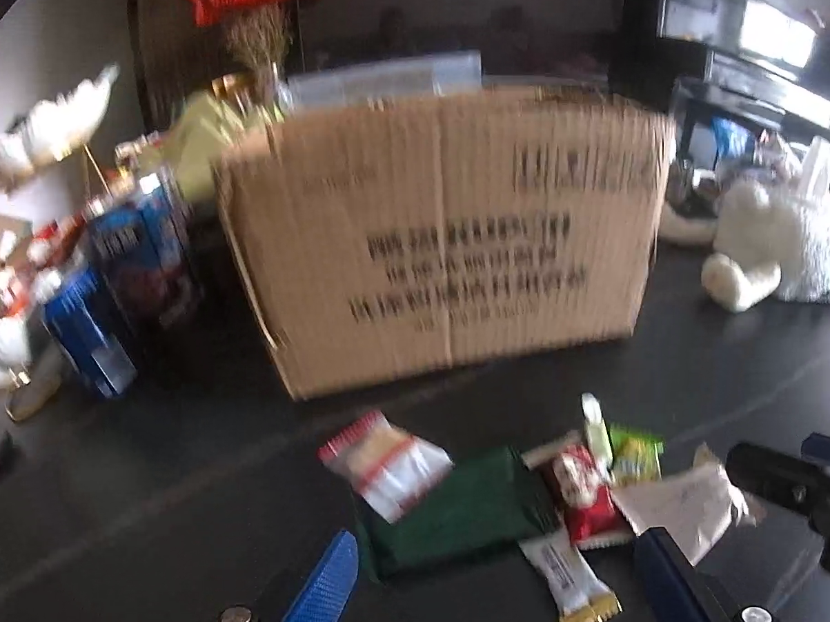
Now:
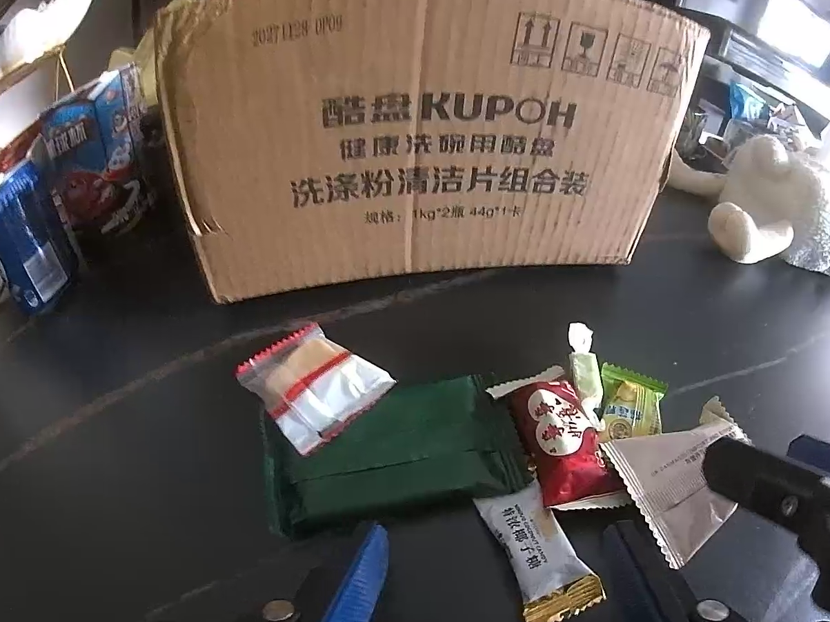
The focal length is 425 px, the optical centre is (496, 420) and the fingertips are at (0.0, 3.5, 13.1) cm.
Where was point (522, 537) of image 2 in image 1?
[555, 567]
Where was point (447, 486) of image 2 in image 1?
[498, 535]
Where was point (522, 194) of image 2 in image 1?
[535, 294]
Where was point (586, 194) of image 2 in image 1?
[587, 286]
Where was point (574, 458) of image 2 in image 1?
[591, 507]
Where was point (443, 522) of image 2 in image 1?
[495, 561]
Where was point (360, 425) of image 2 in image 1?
[430, 497]
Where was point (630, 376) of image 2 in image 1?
[634, 433]
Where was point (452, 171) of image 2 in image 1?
[477, 283]
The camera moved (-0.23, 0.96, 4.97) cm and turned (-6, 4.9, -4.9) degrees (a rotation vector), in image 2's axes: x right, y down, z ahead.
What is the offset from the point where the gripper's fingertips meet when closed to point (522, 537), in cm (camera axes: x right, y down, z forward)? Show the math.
In image 1: (555, 567)
Lens distortion: too large to triangulate
Estimated depth ≈ 13.3 cm
Right of the camera = (x - centre x) · depth / focal length = (522 - 496) · 13.3 / 425 = 0.8 cm
Down from the camera = (y - centre y) · depth / focal length = (537 - 420) · 13.3 / 425 = 3.7 cm
Offset = (right, down, depth) - fingertips = (0.8, 3.7, 13.3) - (0.0, 3.5, 13.1) = (0.8, 0.2, 0.2) cm
Between the fingers? yes
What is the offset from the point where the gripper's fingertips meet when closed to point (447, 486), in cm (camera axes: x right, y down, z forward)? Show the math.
In image 1: (498, 535)
Lens distortion: small
Without the rotation = (498, 535) rotated by (6, -4.9, 4.9) degrees = (454, 487)
Shift in x = 454 - 447 = 7 px, too small to triangulate
Estimated depth ≈ 14.0 cm
Right of the camera = (x - centre x) · depth / focal length = (447 - 496) · 14.0 / 425 = -1.6 cm
Down from the camera = (y - centre y) · depth / focal length = (486 - 420) · 14.0 / 425 = 2.2 cm
Offset = (right, down, depth) - fingertips = (-1.6, 2.2, 14.0) - (0.0, 3.5, 13.1) = (-1.6, -1.3, 0.9) cm
Between the fingers? maybe
